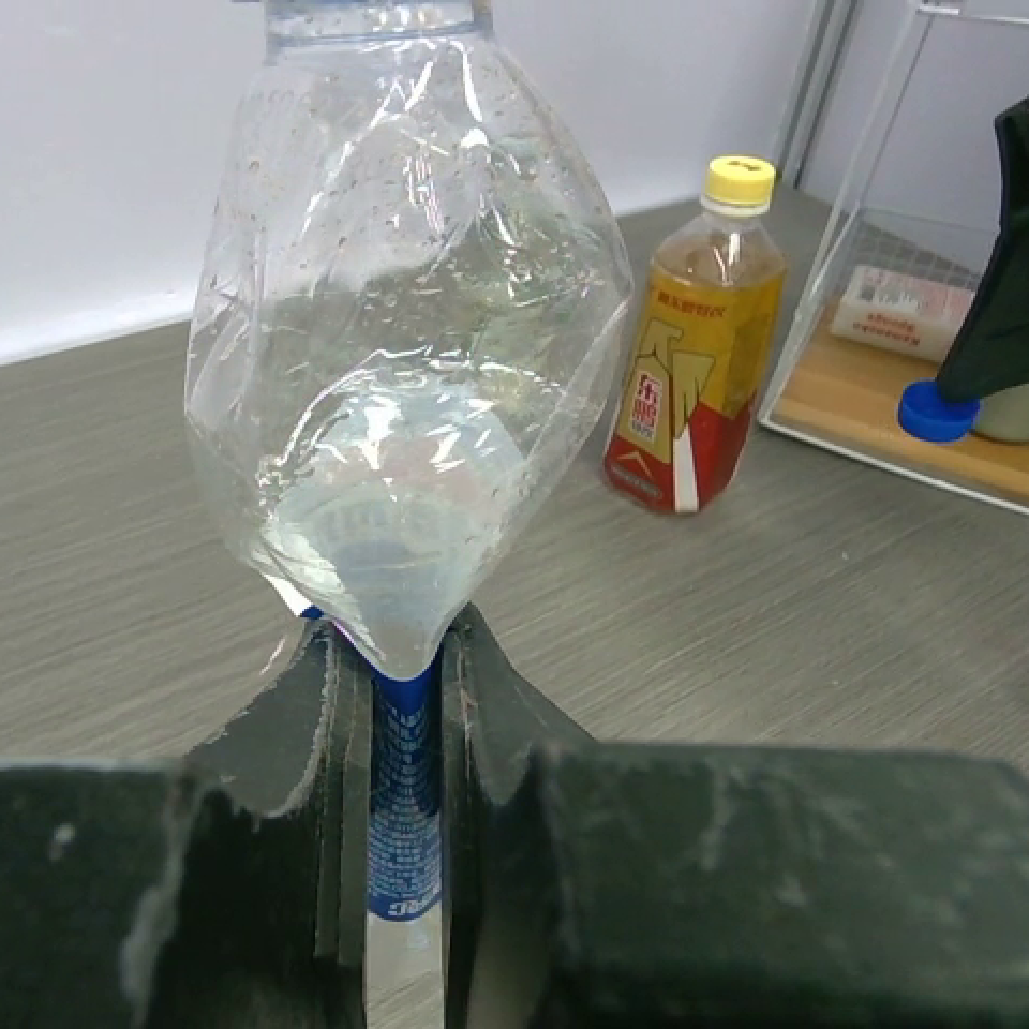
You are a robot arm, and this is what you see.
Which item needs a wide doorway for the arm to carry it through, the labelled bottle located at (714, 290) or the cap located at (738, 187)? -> the labelled bottle
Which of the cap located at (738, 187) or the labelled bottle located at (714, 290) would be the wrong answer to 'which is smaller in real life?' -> the labelled bottle
